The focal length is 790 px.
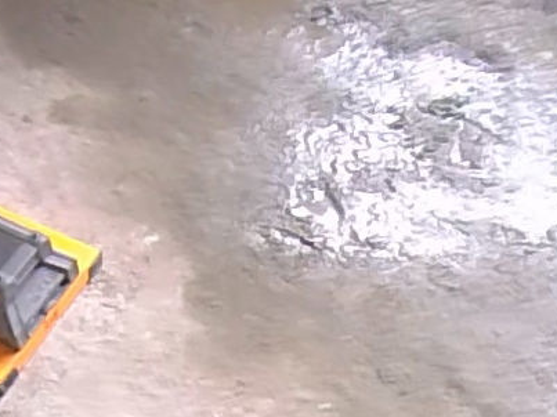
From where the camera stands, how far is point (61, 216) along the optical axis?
1005 mm

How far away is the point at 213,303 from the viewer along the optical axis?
0.946 metres

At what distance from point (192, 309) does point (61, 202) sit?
0.797ft

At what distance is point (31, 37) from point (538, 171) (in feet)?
2.588

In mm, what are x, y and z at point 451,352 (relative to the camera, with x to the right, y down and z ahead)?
(186, 158, 928)

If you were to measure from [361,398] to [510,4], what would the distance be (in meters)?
0.850

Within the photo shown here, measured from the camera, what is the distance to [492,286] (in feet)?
3.280

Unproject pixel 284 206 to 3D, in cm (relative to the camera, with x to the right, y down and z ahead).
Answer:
(0.4, -0.4, 106.1)

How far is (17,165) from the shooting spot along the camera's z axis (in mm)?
1067

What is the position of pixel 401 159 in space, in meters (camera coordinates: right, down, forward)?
(0.167, -0.070, 1.138)

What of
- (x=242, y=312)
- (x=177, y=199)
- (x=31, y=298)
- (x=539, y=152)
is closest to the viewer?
(x=31, y=298)

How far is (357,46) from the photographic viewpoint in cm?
130.8

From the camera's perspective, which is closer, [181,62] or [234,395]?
[234,395]

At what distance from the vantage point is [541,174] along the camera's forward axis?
3.692 ft

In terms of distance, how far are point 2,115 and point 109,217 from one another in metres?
0.264

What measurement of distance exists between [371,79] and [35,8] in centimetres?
57.0

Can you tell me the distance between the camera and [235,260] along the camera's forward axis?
3.242 ft

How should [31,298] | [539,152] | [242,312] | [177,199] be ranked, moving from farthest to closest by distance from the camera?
[539,152], [177,199], [242,312], [31,298]

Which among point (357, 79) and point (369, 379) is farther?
point (357, 79)

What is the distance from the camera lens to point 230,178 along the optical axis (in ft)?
3.542

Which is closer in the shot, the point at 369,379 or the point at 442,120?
the point at 369,379

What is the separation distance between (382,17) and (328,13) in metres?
0.090

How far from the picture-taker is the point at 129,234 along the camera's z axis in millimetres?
989
